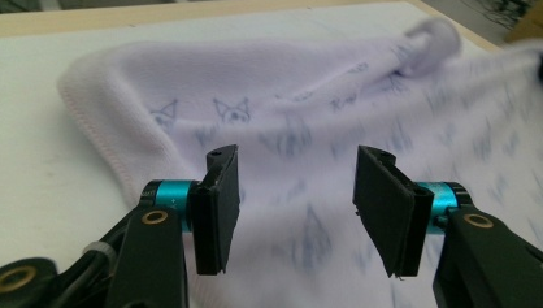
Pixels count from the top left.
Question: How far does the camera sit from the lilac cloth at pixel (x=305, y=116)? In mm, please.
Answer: About 189 mm

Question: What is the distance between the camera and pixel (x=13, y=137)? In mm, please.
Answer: About 155 mm

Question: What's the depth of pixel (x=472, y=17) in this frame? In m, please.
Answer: About 2.393 m

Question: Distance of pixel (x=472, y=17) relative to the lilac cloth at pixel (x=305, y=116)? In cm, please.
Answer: About 300.2 cm

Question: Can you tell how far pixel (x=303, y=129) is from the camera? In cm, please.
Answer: About 18.2 cm

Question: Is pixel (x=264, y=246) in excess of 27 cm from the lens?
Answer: No

